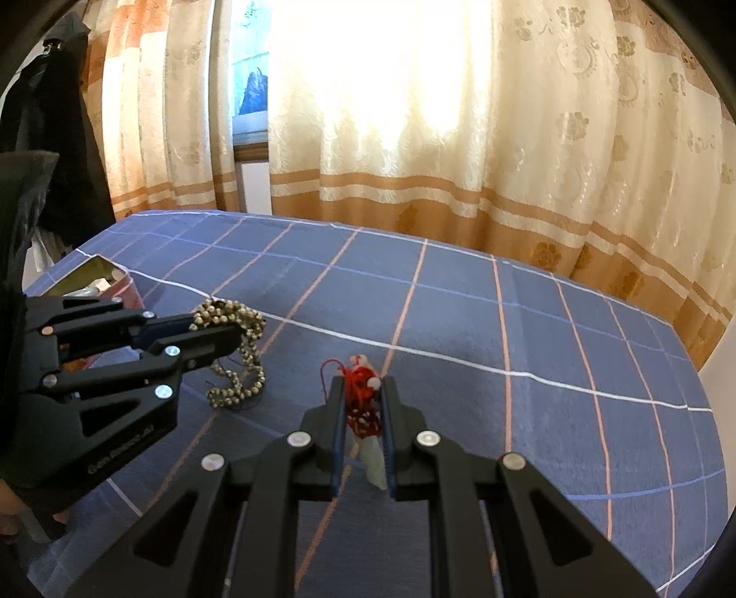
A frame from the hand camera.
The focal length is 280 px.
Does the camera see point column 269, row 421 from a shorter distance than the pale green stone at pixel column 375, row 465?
No
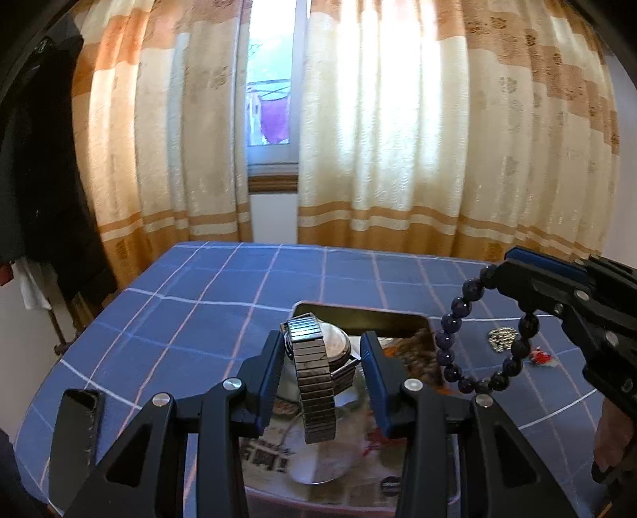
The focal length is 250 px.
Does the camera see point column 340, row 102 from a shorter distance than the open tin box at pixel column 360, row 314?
No
